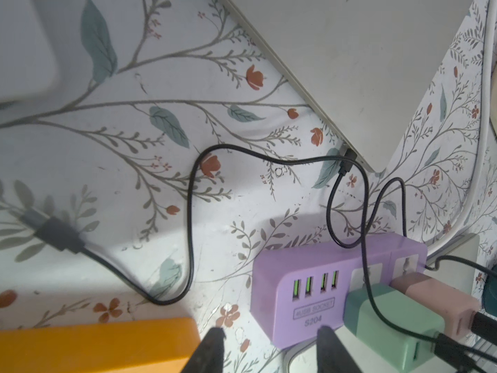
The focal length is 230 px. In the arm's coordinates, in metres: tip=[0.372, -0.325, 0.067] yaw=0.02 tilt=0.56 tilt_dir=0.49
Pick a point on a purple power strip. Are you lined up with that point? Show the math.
Purple power strip: at (290, 310)
Going straight down, the gripper lands at: (232, 276)
Offset right in the picture ~ 0.028 m
Offset up in the picture ~ -0.019 m
Picture right, in the arm's axes = (cos(yaw), sin(yaw)) = (cos(0.02), sin(0.02)) = (1.000, 0.020)
Picture up, in the arm's axes = (-sin(yaw), cos(yaw)) = (-0.020, 1.000)
Move = offset right * picture right + offset up * picture up = 0.028 * (1.000, 0.020) + (-0.019) * (-0.020, 1.000) = (0.028, -0.018) m
New position = tip + move = (0.372, -0.325) + (0.028, -0.018) = (0.400, -0.343) m
Length of the move = sqrt(0.028**2 + (-0.018)**2) = 0.033 m
Lined up (within 0.02 m)? 0.033 >= 0.02, so no
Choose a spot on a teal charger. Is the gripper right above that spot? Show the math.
Teal charger: at (404, 351)
Going straight down, the gripper lands at: (232, 276)
Offset right in the picture ~ 0.082 m
Offset up in the picture ~ -0.039 m
Picture right, in the arm's axes = (cos(yaw), sin(yaw)) = (cos(0.02), sin(0.02)) = (1.000, 0.020)
Picture up, in the arm's axes = (-sin(yaw), cos(yaw)) = (-0.020, 1.000)
Move = offset right * picture right + offset up * picture up = 0.082 * (1.000, 0.020) + (-0.039) * (-0.020, 1.000) = (0.083, -0.037) m
New position = tip + move = (0.372, -0.325) + (0.083, -0.037) = (0.455, -0.362) m
Length of the move = sqrt(0.083**2 + (-0.037)**2) = 0.091 m
Lined up (within 0.02 m)? 0.091 >= 0.02, so no
